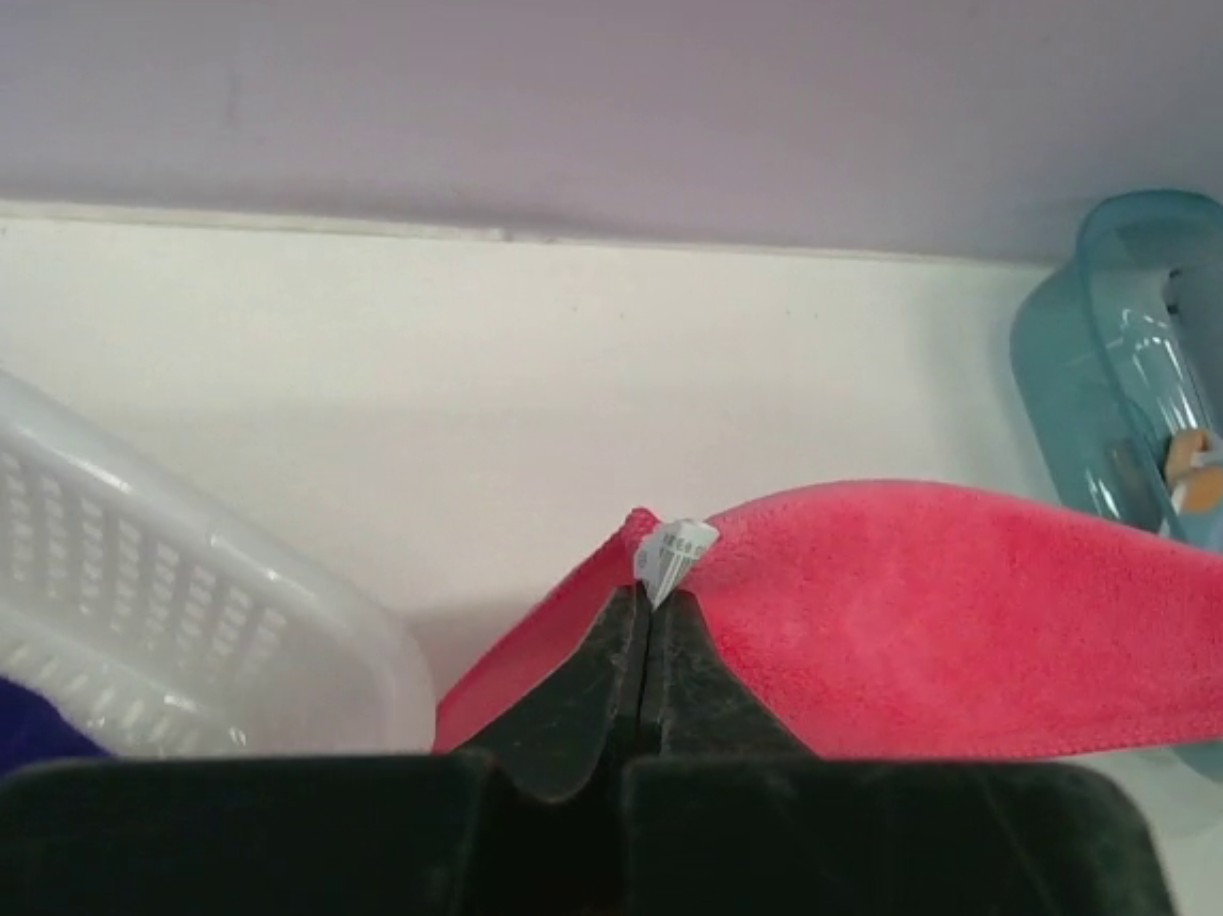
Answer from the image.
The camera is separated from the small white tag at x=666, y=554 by 14 cm.
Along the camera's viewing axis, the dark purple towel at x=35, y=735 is 24 cm out.
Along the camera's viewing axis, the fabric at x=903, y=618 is 19 cm out.
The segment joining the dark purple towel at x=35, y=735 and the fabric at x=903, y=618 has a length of 25 cm.
